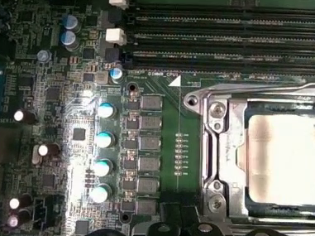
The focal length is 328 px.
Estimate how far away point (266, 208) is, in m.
0.161
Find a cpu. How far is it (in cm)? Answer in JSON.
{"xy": [287, 158], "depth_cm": 16.3}
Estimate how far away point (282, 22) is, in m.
0.183
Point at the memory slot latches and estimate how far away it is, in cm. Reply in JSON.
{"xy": [116, 35], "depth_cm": 16.5}
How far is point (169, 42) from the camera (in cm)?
18.0
